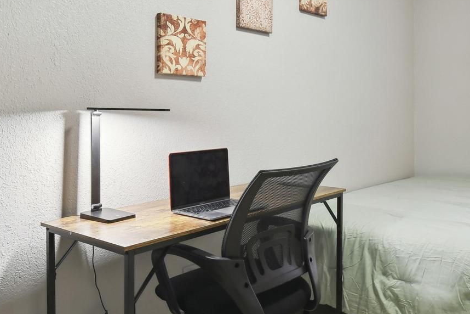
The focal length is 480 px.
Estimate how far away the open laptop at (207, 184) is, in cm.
199.4
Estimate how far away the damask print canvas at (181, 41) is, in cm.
221.1
